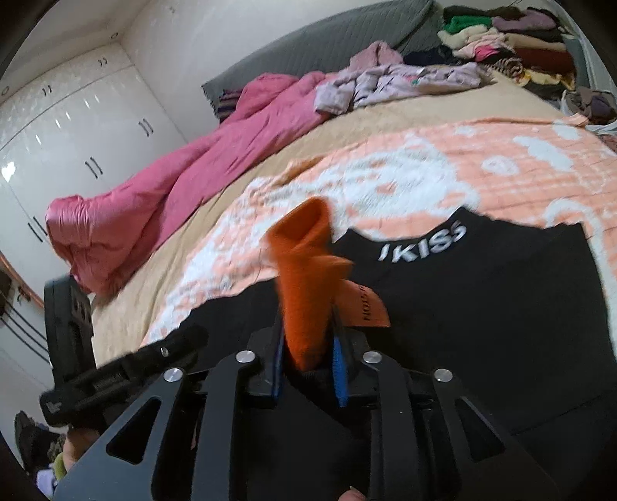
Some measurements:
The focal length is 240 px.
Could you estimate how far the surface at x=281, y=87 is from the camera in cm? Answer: 129.8
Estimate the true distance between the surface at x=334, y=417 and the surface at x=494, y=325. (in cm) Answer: 14.0
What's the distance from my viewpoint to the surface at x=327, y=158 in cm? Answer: 49.5
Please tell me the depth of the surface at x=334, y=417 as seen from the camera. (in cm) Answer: 14.5
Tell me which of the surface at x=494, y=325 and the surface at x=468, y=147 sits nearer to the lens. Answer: surface at x=494, y=325
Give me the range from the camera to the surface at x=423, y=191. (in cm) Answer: 28.2
